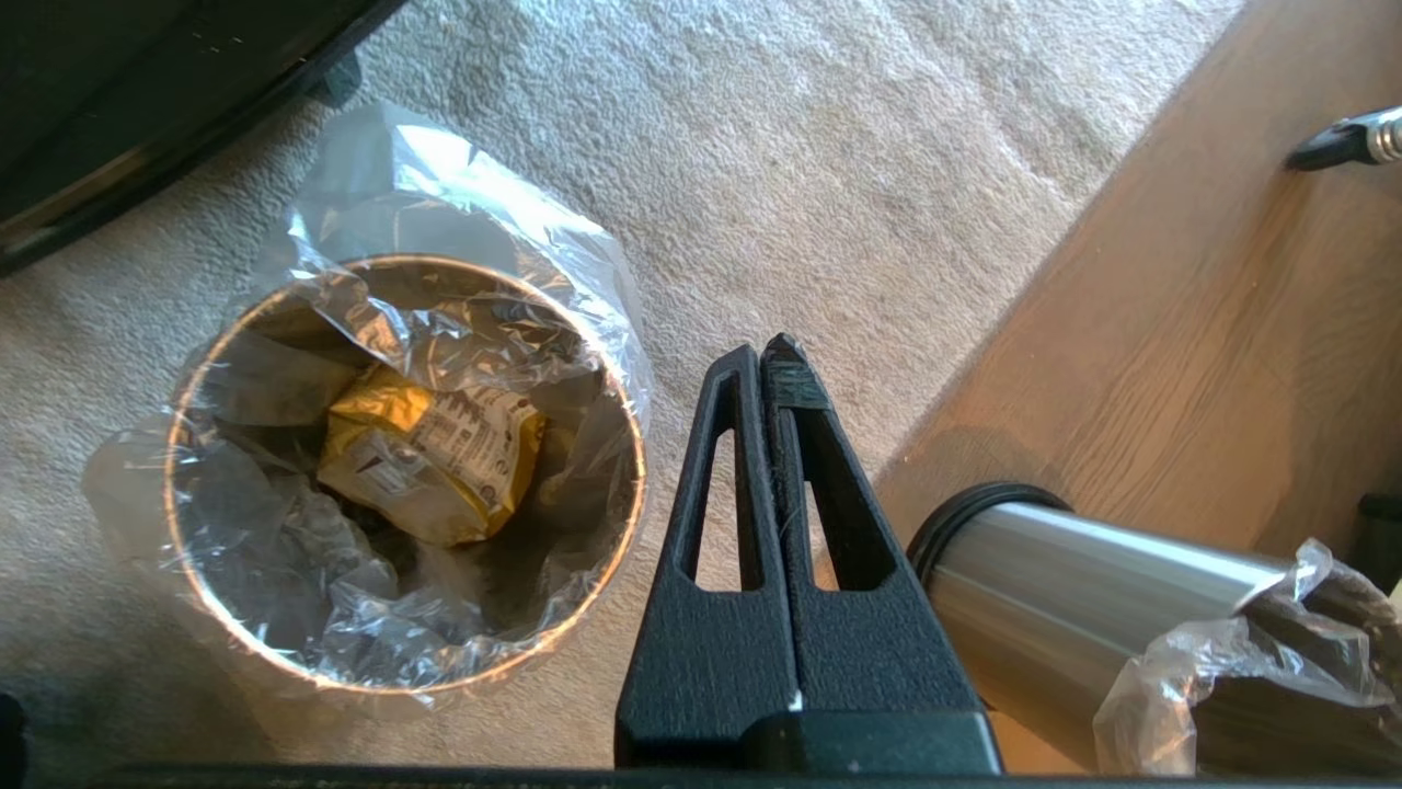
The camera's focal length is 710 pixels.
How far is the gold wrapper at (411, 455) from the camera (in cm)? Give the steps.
Real size: about 13.5 cm
Endpoints: (326, 439), (530, 479)
Size in the image = sqrt((530 - 326)^2 + (479 - 439)^2) = 208 px
Depth = focal length * real size / size in the image = 710 * 13.5 / 208 = 46.1 cm
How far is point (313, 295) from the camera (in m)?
0.291
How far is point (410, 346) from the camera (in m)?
0.309
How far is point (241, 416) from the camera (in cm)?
32.4
